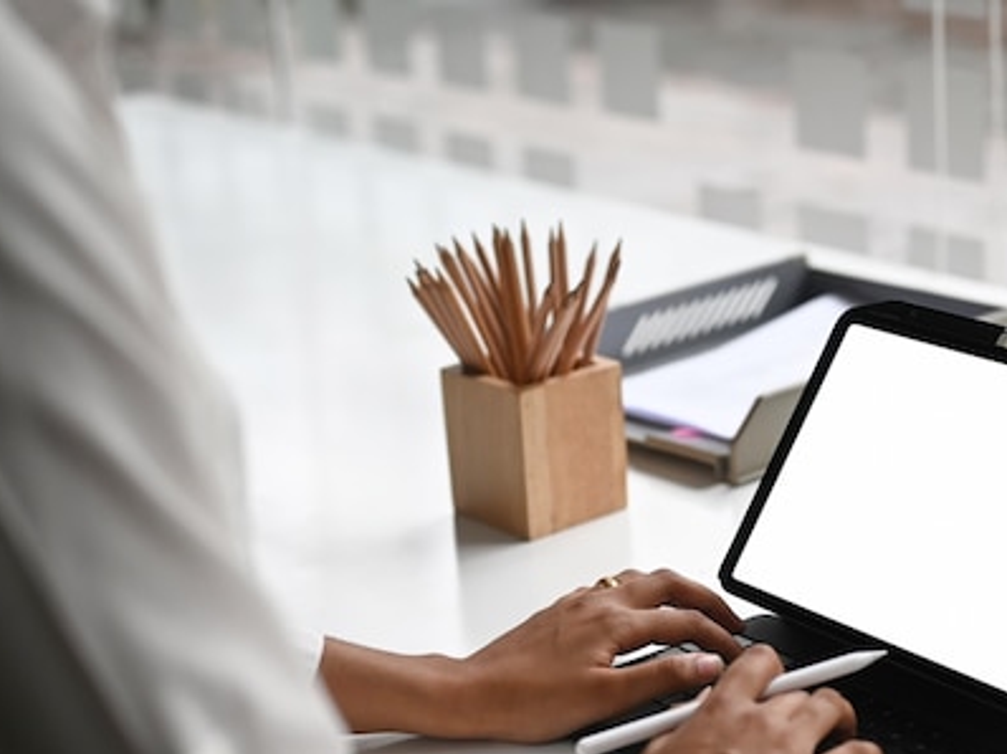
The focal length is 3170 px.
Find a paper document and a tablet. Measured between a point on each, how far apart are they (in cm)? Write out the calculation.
Paper document: at (735, 373), depth ≈ 211.2 cm
Tablet: at (960, 499), depth ≈ 159.2 cm
Difference in the image plane ≈ 13.1 cm
Depth difference = 211.2 − 159.2 = 52.0 cm
Straight-line distance = √(difference in the image plane² + depth difference²) = √(13.1² + 52.0²) = 53.6 cm
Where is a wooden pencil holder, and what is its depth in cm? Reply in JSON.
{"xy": [537, 449], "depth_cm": 189.1}
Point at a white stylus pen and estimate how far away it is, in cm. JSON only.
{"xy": [686, 709], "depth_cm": 156.1}
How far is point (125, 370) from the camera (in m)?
1.164
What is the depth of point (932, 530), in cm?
159.8
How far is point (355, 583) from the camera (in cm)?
186.2
